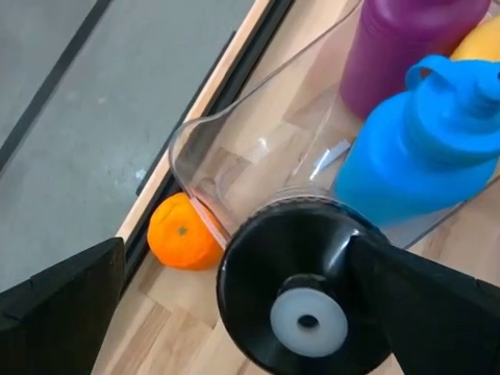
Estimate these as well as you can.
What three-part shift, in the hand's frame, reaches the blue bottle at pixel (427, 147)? 8.9 cm to the right; 2.2 cm up; 5.5 cm forward
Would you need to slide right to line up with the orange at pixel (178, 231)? no
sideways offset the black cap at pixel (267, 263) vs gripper 0.9 cm to the right
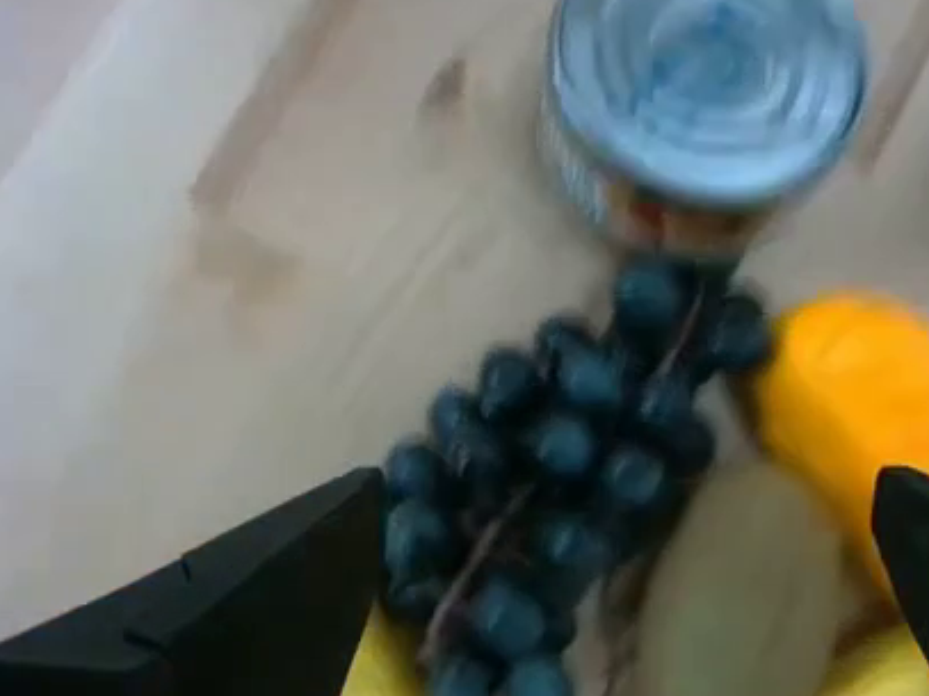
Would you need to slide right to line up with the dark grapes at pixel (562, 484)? no
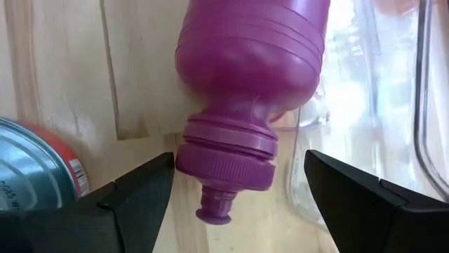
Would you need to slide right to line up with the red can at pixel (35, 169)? no
